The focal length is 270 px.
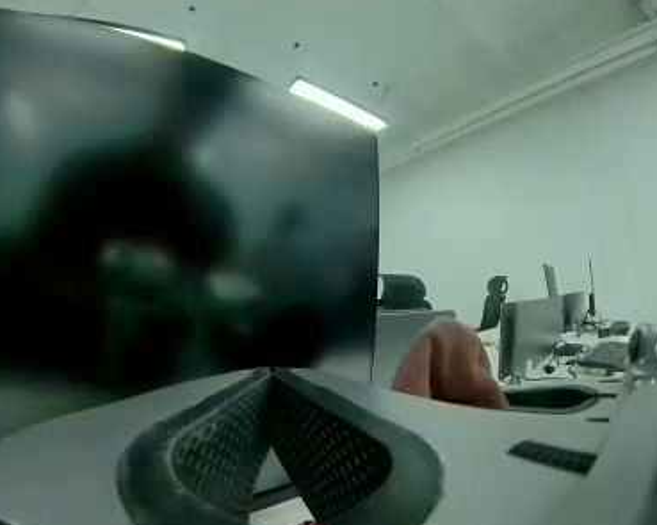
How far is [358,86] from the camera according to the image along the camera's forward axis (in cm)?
284.3

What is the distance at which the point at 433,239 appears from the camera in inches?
127.90

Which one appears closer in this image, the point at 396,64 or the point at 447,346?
the point at 447,346

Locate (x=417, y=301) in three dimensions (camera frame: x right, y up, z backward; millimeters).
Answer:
(587, -259, -1791)

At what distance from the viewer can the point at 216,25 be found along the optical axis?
180.4 cm

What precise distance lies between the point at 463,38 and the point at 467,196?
5.545 ft

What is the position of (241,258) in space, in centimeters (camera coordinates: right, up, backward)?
(-6.5, 0.2, -19.5)

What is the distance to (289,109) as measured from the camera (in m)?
0.21

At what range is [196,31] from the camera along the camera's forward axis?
1800 mm

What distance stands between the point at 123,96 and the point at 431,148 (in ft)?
12.12

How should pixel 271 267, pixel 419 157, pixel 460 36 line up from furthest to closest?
1. pixel 419 157
2. pixel 460 36
3. pixel 271 267

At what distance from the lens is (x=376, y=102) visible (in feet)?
10.23

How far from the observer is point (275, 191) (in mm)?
210

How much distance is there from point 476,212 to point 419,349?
318.8 cm

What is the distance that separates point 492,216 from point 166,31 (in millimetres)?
3810

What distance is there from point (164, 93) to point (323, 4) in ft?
8.85

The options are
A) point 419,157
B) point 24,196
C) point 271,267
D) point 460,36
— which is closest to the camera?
point 24,196

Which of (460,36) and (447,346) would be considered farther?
(460,36)

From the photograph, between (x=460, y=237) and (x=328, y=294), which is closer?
(x=328, y=294)

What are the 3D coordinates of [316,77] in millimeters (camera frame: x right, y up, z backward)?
(-65, 2091, -2653)

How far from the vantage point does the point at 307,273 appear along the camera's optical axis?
235mm

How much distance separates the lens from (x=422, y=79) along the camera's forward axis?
2745mm

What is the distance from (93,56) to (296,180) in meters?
0.19
